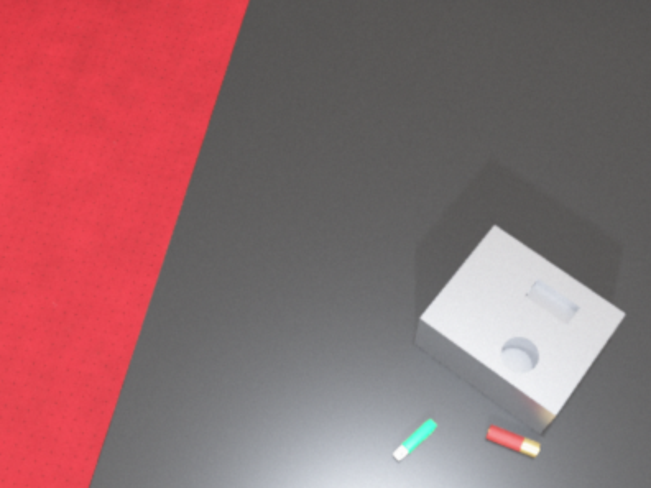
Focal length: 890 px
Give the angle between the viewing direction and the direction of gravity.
approximately 26°
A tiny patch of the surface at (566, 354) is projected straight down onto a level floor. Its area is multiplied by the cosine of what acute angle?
approximately 0°
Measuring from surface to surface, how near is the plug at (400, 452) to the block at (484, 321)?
approximately 5.6 centimetres
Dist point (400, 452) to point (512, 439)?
approximately 10.7 centimetres
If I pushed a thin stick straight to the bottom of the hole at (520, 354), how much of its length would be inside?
approximately 3.3 centimetres
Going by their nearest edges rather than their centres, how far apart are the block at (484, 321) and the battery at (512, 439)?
approximately 1.1 centimetres
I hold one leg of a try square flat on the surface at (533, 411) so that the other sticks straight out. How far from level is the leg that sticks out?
approximately 0°
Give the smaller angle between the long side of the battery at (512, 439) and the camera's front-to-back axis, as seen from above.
approximately 65°
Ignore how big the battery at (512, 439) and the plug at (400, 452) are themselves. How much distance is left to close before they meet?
approximately 4.9 centimetres
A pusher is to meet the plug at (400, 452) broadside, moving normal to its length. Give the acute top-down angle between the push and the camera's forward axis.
approximately 42°
